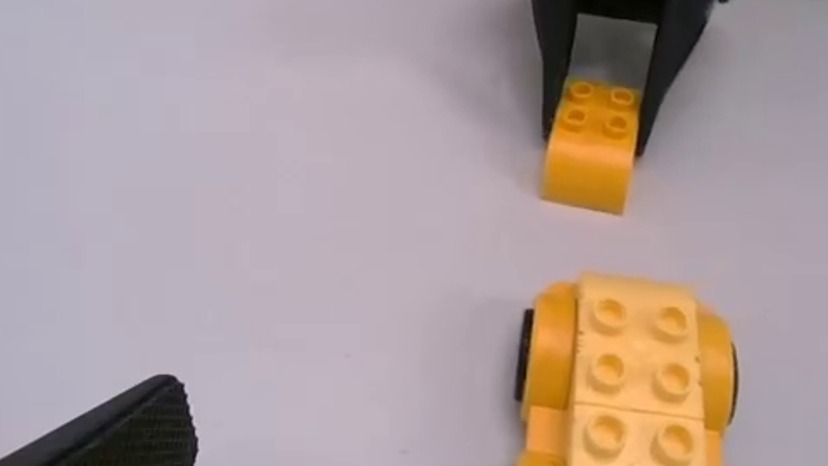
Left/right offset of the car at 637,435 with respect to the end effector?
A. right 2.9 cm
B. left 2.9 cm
A.
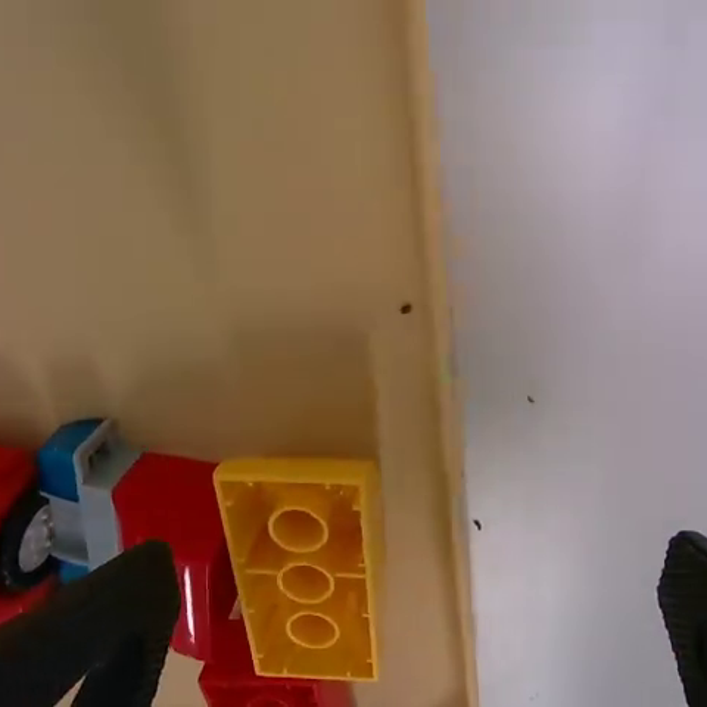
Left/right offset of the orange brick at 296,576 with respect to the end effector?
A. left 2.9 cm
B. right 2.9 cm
A.
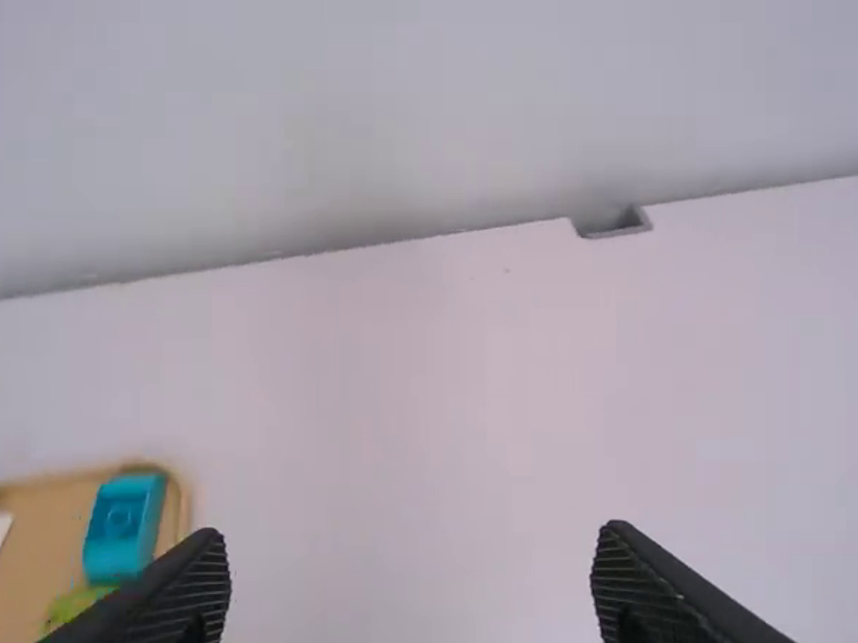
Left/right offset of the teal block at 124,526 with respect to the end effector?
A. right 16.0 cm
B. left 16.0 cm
B.
